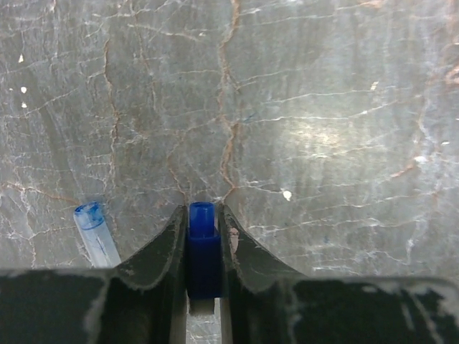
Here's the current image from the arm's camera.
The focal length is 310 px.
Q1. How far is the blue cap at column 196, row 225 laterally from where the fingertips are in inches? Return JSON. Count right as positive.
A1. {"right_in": -0.1}

